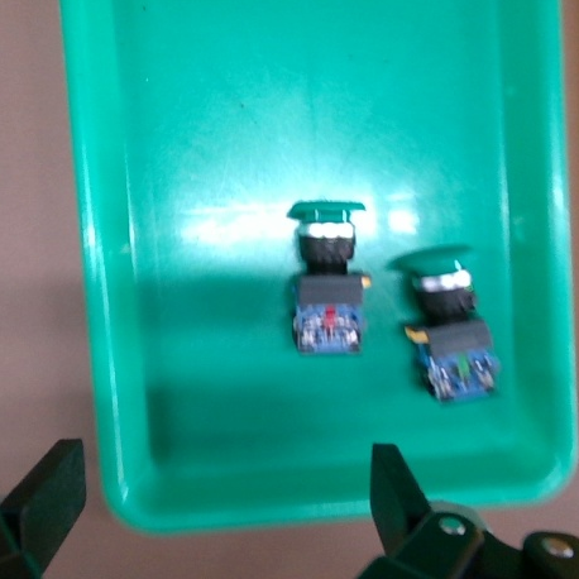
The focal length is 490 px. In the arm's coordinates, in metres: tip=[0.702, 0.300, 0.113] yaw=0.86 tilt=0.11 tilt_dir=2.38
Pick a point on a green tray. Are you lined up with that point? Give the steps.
Green tray: at (234, 97)
Where the gripper would land: (243, 381)
Offset right in the image ≈ -0.002 m
Offset up in the image ≈ 0.158 m
Image right, in the arm's axes = (cos(yaw), sin(yaw)) = (cos(0.86), sin(0.86)) = (0.652, 0.758)
Image up, in the arm's axes = (-sin(yaw), cos(yaw)) = (-0.758, 0.652)
Move = offset right × image right + offset up × image up = -0.002 × (0.652, 0.758) + 0.158 × (-0.758, 0.652) = (-0.121, 0.102) m
Target = tip + move = (0.702, 0.300) + (-0.121, 0.102) = (0.581, 0.402) m
Distance to move = √((-0.121)² + 0.102²) = 0.158 m
Lined up (within 0.02 m)? 0.158 ≥ 0.02, so no
